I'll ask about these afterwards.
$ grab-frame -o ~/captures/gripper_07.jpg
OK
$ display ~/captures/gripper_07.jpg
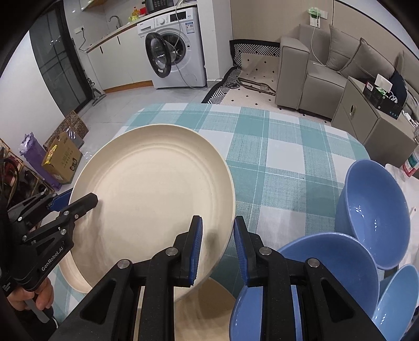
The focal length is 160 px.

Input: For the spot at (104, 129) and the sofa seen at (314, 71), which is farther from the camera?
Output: The spot at (104, 129).
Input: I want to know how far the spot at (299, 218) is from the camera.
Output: 22.4 centimeters.
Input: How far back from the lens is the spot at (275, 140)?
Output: 31.2 centimeters.
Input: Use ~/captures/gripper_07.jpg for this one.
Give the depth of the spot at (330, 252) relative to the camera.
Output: 13.0 centimeters.
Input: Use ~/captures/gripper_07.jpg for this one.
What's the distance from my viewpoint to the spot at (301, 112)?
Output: 105.9 centimeters.
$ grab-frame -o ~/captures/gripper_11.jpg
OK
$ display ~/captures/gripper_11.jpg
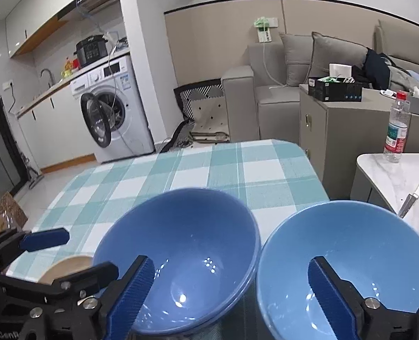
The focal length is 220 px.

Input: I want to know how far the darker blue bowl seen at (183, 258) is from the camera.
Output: 24.6 centimeters.
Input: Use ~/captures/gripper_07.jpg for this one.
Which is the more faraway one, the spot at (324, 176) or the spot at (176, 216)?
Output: The spot at (324, 176).
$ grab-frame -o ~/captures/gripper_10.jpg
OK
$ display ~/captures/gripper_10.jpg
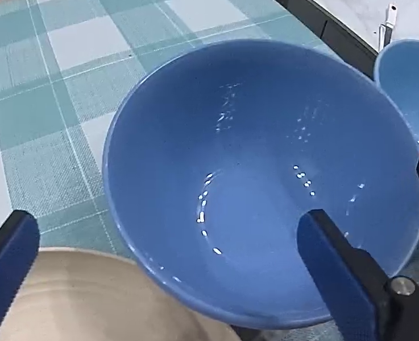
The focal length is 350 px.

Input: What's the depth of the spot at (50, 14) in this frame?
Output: 36.6 centimeters.
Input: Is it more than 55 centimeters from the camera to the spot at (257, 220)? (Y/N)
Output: N.
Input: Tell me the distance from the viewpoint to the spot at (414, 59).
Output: 26.1 centimeters.
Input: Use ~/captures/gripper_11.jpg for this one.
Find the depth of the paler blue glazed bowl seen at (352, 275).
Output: 17.4 centimeters.
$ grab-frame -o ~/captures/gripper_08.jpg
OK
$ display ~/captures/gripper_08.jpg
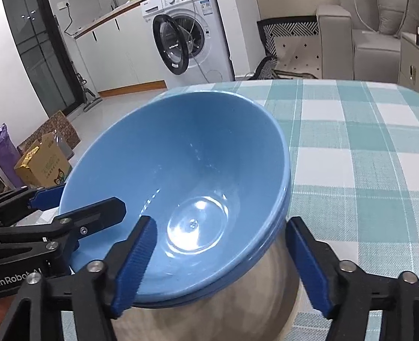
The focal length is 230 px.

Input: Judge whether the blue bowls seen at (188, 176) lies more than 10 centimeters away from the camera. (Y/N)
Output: Y.
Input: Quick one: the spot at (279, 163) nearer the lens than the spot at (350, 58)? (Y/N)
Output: Y.
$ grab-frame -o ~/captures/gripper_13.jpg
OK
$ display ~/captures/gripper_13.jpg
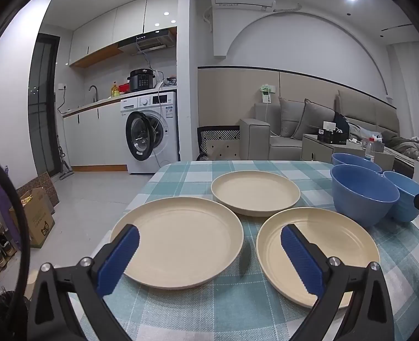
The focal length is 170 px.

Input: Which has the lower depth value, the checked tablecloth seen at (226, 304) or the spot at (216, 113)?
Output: The checked tablecloth seen at (226, 304).
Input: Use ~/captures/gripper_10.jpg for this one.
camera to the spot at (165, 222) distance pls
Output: 19.1 centimeters.
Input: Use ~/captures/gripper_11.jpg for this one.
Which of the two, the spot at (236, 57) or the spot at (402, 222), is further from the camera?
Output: The spot at (236, 57).
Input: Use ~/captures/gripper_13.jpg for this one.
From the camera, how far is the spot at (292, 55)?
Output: 169.4 centimeters.
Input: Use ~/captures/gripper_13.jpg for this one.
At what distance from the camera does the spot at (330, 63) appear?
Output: 162.3 centimeters.
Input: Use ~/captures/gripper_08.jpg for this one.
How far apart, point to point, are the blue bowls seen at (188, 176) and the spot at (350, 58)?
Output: 122.8 centimeters.
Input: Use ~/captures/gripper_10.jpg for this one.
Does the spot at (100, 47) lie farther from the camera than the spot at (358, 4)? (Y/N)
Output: N.
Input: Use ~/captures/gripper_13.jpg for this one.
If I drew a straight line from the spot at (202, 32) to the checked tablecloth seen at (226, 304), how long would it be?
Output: 249.3 centimeters.
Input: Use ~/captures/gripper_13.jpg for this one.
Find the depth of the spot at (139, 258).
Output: 20.0 centimeters.
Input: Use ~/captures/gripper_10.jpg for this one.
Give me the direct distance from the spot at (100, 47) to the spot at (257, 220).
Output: 24.3 centimeters.
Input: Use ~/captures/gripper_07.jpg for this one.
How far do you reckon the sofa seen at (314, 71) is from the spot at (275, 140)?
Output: 105.1 centimeters.
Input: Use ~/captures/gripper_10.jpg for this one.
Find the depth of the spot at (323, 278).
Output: 10.0 centimeters.
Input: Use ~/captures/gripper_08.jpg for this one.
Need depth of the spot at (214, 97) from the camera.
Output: 18.2 centimeters.
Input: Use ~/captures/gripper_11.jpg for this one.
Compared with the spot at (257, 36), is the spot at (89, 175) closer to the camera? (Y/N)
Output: Y.
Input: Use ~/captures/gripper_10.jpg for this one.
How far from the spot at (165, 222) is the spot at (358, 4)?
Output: 65.9 centimeters.
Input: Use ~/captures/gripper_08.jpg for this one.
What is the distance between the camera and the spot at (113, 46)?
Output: 192.4 centimeters.
